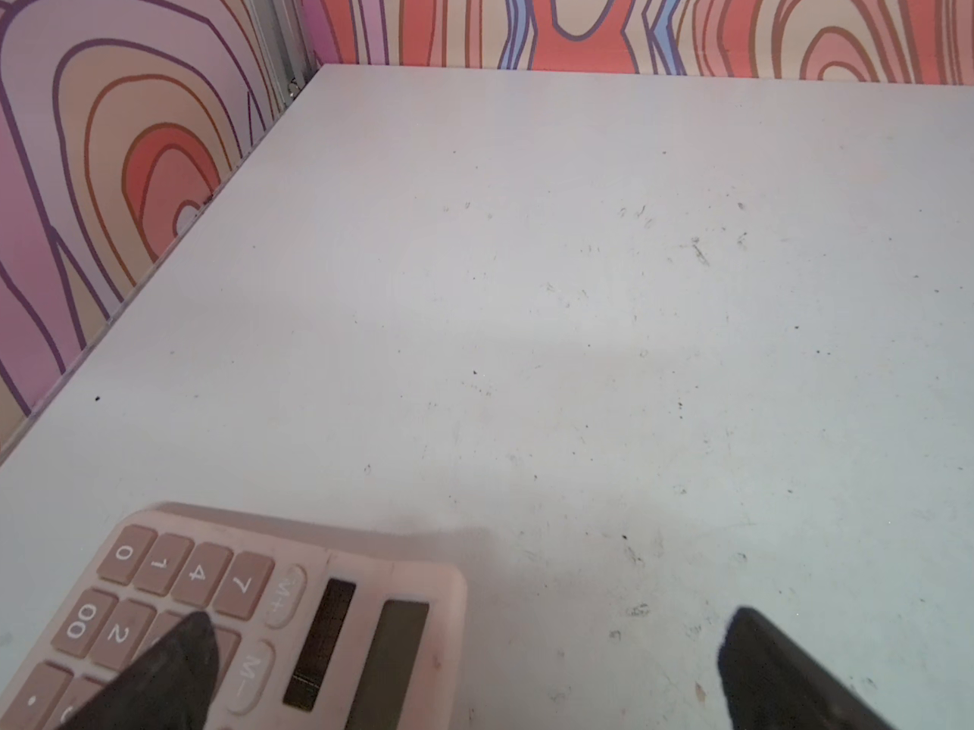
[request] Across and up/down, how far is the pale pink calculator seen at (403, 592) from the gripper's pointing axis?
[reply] left 0.017m, down 0.040m
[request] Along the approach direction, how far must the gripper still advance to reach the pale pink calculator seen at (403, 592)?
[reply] 0.045m
